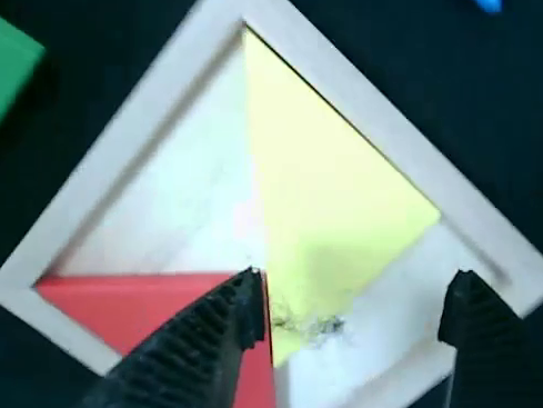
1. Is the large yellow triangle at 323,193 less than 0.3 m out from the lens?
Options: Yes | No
Yes
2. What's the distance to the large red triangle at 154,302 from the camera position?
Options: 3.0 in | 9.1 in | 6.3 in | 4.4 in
6.3 in
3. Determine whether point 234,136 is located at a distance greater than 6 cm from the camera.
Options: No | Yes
Yes
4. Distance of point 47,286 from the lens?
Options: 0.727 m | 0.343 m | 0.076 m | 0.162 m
0.162 m
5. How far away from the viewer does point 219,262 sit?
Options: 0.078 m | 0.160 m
0.160 m
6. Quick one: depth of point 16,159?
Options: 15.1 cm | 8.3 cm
15.1 cm
